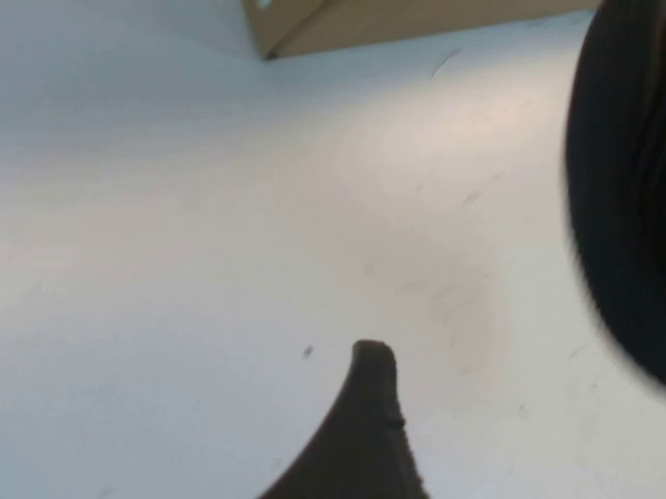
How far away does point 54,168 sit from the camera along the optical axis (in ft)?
0.77

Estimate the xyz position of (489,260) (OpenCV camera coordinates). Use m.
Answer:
(0.083, -0.002, 0.329)

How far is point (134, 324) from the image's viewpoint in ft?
0.80

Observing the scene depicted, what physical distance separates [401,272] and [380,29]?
0.365ft

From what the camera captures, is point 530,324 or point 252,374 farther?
point 530,324

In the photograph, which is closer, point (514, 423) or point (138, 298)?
point (138, 298)

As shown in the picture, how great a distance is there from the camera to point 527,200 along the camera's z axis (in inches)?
13.55

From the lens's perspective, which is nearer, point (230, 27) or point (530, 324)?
point (230, 27)

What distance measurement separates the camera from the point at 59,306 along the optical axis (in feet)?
0.76

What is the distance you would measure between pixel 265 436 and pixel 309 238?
0.285 feet

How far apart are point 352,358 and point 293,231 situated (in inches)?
2.41

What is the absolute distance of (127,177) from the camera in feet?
0.81

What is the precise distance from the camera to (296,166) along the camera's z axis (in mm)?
280

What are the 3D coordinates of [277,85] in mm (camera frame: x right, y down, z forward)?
(-23, -78, 278)

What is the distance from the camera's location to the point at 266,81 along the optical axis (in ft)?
0.90

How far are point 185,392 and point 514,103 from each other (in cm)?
22.9

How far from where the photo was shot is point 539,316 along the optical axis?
1.126 feet

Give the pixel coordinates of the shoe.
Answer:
(624, 187)

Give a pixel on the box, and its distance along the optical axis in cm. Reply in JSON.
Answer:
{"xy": [417, 22], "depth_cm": 29.4}
